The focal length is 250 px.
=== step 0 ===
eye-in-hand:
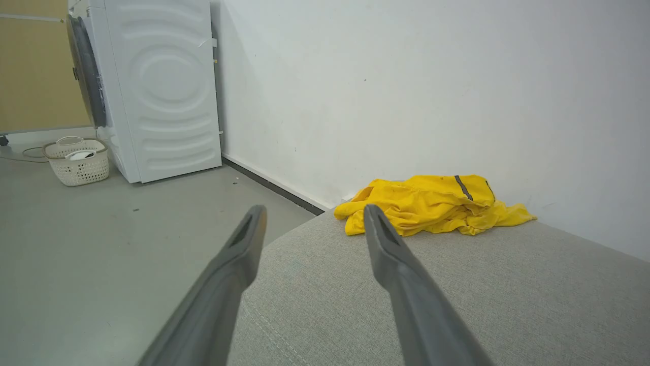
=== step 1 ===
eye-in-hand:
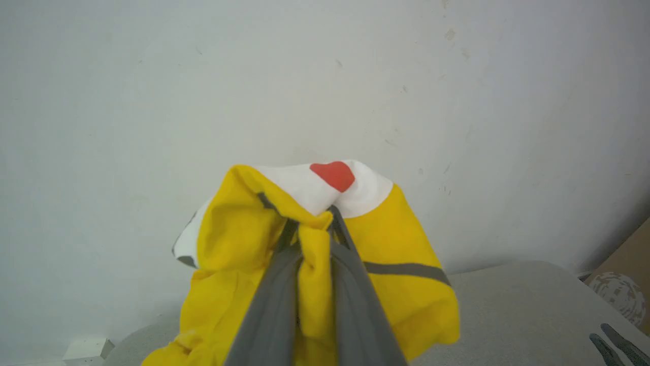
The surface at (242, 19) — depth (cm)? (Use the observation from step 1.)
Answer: 31.3
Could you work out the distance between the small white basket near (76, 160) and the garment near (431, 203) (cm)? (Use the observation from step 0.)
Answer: 152.3
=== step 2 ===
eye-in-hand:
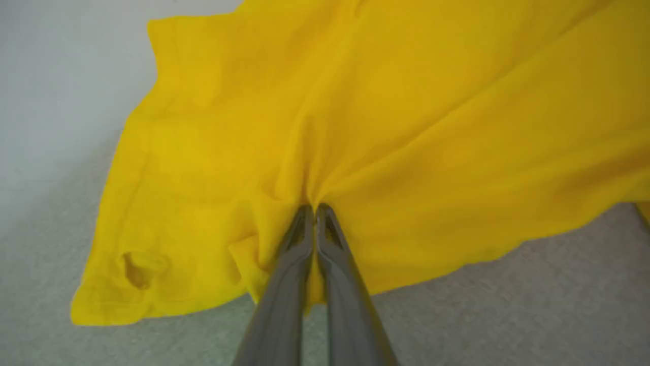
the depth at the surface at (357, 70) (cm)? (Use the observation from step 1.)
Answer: 37.7
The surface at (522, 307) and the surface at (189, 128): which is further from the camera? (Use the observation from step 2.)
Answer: surface at (189, 128)
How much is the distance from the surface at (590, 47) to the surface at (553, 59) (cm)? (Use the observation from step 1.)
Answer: 7.1
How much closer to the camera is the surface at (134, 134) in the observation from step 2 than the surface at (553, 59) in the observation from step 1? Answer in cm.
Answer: 25.8
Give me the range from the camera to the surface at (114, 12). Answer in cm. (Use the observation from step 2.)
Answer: 20.4
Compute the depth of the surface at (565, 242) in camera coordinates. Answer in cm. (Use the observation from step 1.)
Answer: 69.3
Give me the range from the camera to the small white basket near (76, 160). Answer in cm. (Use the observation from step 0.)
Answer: 113.2
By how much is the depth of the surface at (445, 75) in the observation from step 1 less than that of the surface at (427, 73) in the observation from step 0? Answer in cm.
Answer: 26.8
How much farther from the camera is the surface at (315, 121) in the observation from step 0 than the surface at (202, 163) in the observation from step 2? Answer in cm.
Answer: 85.1
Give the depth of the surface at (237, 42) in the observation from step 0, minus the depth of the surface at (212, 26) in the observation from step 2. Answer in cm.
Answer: 104.2
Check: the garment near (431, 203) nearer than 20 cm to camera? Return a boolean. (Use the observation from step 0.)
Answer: False
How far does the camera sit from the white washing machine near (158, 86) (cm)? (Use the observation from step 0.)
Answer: 110.9
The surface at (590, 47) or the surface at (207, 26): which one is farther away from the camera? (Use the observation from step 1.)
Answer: surface at (590, 47)
